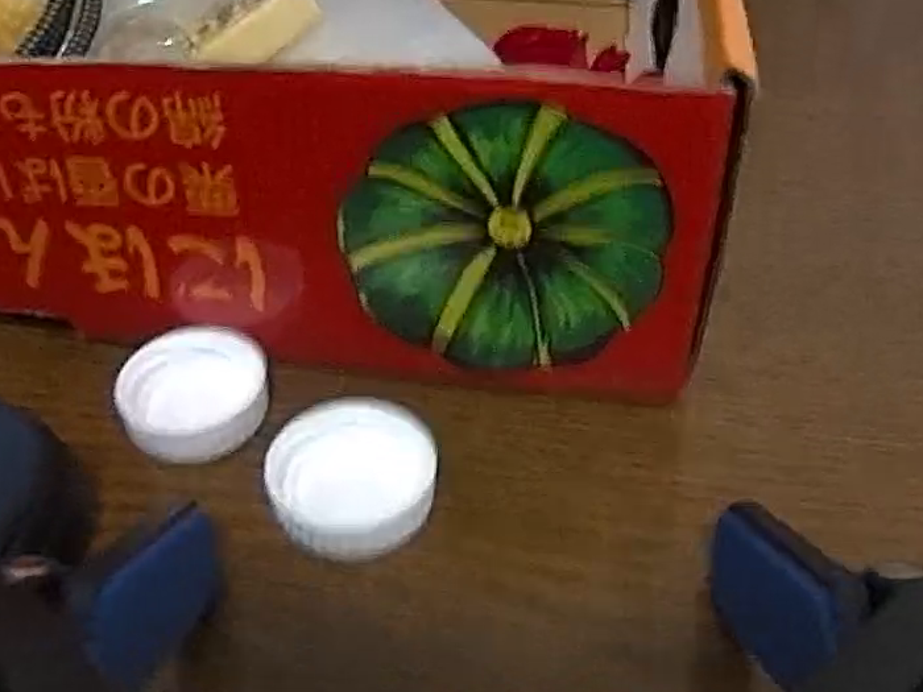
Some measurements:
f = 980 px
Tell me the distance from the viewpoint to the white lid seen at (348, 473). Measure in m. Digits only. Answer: 0.167
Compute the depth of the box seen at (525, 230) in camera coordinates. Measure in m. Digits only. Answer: 0.170
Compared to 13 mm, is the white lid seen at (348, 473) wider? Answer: yes
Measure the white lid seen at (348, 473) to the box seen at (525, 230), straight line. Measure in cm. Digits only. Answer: 5.2
